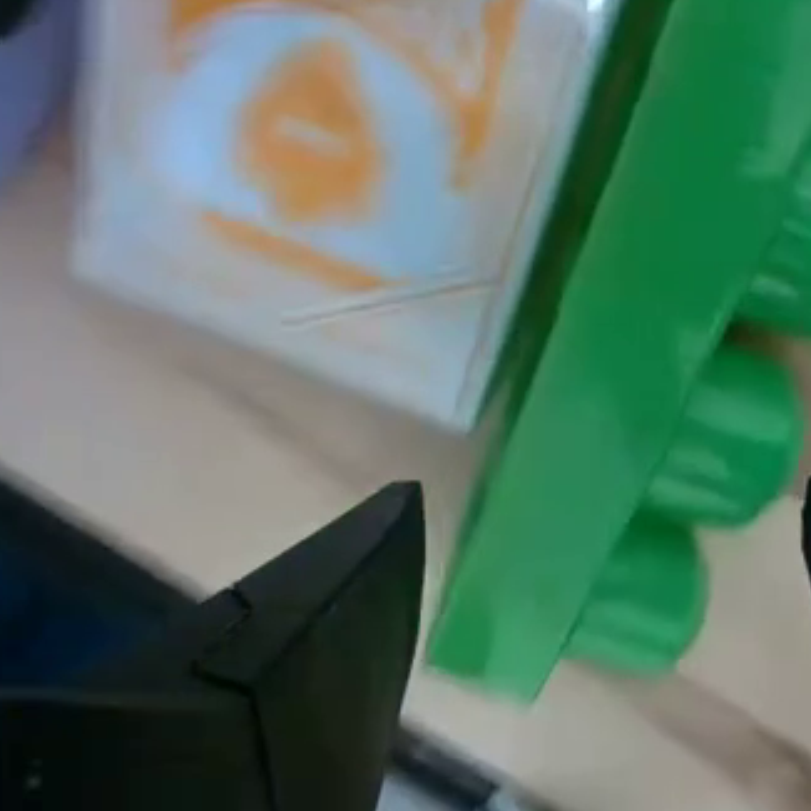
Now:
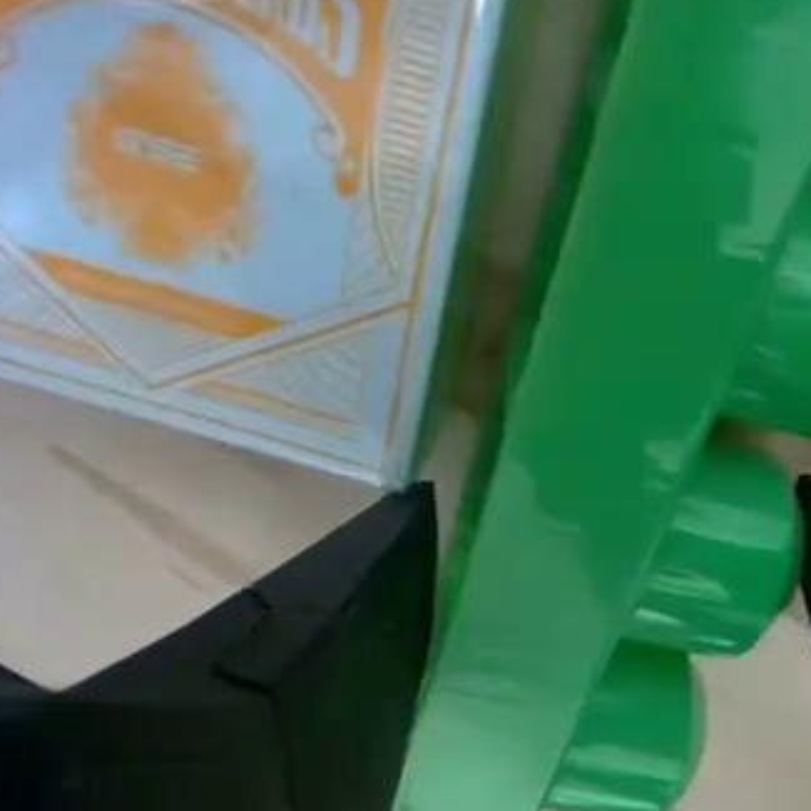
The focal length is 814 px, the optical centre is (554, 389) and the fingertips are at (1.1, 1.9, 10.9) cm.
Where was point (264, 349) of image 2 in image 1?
[376, 304]
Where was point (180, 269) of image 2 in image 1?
[315, 233]
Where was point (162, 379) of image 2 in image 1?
[293, 320]
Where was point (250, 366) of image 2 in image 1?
[362, 316]
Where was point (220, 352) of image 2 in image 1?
[341, 302]
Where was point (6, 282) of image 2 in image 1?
[175, 232]
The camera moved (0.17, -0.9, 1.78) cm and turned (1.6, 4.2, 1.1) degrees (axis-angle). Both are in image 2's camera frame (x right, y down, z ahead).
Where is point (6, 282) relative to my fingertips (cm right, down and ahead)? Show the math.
In image 1: (175, 232)
Lens distortion: small
With the camera's turn undone = (175, 232) rotated by (-1.6, -4.2, -1.1) degrees = (99, 258)
Disparity in x = 99 - 6 = 93 px
Pixels from centre = 99 - 554 = -455 px
Depth = (focal length * move right - pixels from centre * move ahead) / disparity = (814 * 0.17 - (-455) * 1.78) / 93 = (138.38 - (-809.9)) / 93 = 948.28 / 93 = 10.2 cm
Right of the camera = (x - centre x) * depth / focal length = (6 - 554) * 10.2 / 814 = -6.9 cm
Down from the camera = (y - centre y) * depth / focal length = (282 - 389) * 10.2 / 814 = -1.3 cm
From the fingertips = (right, down, depth) - fingertips = (-6.9, -1.3, 10.2) - (1.1, 1.9, 10.9) = (-8.0, -3.2, -0.7) cm
Is that point where the fingertips would close? no
